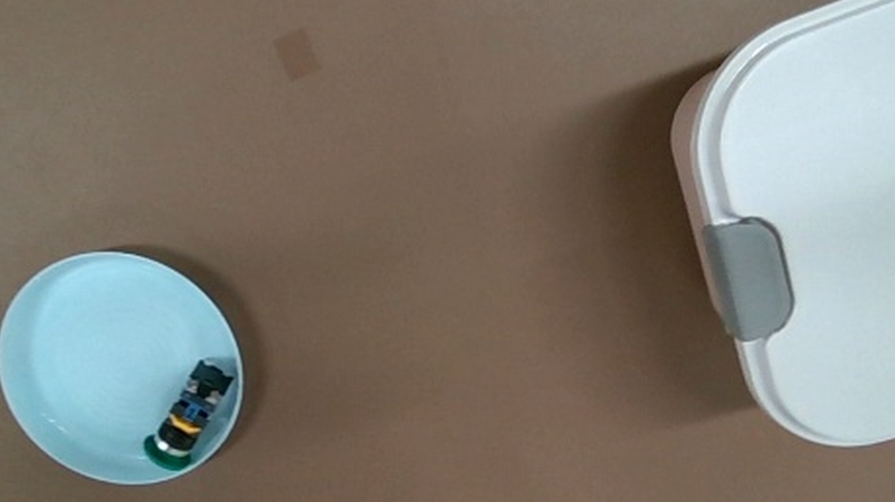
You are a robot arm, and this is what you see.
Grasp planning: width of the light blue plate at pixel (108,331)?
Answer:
Around 183 mm.
